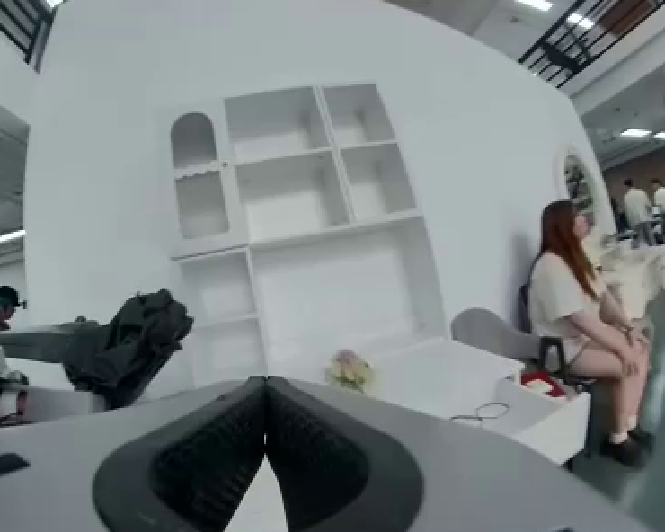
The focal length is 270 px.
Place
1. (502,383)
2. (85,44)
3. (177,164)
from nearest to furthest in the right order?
(502,383) → (177,164) → (85,44)

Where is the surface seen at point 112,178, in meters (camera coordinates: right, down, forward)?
(-1.068, -0.427, 1.006)

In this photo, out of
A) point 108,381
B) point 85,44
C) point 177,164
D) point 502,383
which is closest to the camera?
point 108,381

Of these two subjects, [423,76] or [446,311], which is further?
[423,76]

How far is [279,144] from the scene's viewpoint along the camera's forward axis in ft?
3.945

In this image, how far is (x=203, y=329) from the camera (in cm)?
101.2

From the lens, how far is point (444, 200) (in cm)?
139.1

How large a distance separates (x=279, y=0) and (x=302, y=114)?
980 millimetres

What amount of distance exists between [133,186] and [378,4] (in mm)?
1988

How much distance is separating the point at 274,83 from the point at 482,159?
124.0 centimetres

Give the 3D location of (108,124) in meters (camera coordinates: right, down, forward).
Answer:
(-1.155, -0.755, 1.003)

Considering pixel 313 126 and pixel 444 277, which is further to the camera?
pixel 444 277

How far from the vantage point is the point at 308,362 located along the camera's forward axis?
110.4 centimetres

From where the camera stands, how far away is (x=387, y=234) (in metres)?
1.296

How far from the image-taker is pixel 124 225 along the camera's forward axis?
1.018 m

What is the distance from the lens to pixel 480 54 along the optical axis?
5.196 feet

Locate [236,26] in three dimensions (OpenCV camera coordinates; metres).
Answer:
(-0.494, -1.433, 1.189)

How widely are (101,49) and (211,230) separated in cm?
158.9

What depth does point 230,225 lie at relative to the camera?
2.942 feet

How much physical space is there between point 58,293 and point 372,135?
5.855 feet

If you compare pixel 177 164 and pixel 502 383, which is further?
pixel 177 164

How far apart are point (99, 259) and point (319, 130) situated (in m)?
1.201

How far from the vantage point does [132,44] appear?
1039 millimetres
